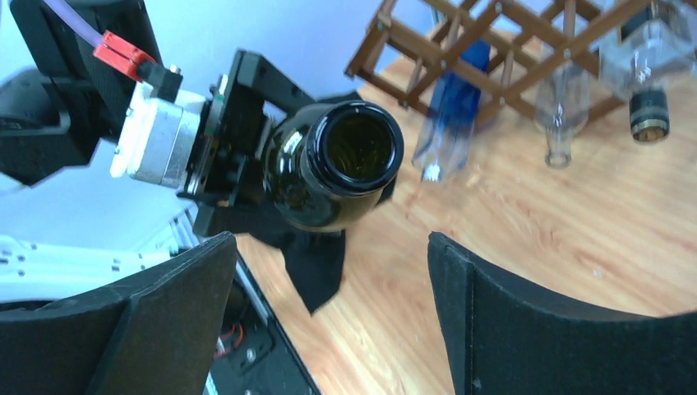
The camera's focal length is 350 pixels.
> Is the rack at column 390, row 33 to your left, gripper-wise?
No.
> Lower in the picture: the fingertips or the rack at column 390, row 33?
The fingertips.
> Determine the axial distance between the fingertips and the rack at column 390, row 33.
Roughly 408 millimetres.
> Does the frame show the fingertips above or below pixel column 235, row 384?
Above.
